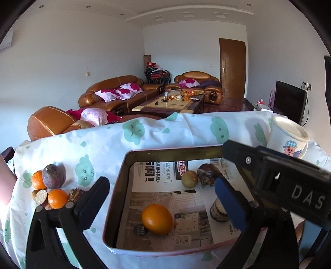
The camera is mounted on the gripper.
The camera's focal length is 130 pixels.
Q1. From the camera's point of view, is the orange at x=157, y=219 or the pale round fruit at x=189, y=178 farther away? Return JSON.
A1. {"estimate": "pale round fruit"}

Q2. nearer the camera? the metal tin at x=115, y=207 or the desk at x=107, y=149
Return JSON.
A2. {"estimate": "metal tin"}

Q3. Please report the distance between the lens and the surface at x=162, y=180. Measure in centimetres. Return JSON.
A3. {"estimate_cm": 20}

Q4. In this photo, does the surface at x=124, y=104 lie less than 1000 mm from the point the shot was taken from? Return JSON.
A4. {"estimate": false}

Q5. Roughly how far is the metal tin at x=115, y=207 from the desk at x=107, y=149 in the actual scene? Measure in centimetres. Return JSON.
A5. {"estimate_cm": 12}

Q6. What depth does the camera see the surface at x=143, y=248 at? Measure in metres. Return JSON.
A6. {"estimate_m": 0.11}

